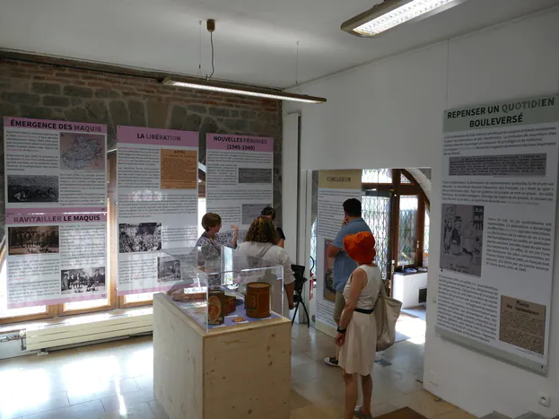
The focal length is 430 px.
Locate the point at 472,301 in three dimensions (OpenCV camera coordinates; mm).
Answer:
(1674, 802, 3705)

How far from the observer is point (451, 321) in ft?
12.8

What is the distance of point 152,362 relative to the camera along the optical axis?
4.90 m

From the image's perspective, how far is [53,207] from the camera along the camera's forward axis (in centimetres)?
498

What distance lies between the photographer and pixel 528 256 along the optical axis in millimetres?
3296

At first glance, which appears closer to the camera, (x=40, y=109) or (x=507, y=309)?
(x=507, y=309)

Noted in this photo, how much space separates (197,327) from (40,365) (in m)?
2.85

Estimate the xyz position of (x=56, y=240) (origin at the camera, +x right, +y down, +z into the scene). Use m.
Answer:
(-2.59, 0.35, 5.04)

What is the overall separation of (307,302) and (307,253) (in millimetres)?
720

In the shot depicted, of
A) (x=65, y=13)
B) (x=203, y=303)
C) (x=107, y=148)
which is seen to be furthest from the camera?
(x=107, y=148)

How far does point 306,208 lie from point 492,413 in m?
3.42

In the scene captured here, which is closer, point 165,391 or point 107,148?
point 165,391

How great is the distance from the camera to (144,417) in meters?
3.69

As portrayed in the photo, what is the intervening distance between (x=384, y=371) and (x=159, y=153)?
3758mm

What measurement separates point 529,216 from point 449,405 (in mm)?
1883

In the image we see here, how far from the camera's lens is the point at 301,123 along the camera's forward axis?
6.12 m

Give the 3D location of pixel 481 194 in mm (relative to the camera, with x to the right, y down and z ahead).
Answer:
(1712, -129, 3618)

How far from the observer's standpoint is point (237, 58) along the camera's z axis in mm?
4865

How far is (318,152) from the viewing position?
5.76 meters

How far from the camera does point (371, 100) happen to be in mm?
4892

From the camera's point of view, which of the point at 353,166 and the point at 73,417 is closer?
the point at 73,417

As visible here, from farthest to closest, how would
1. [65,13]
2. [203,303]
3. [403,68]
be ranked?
[403,68]
[65,13]
[203,303]

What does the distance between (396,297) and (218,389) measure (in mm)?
4854
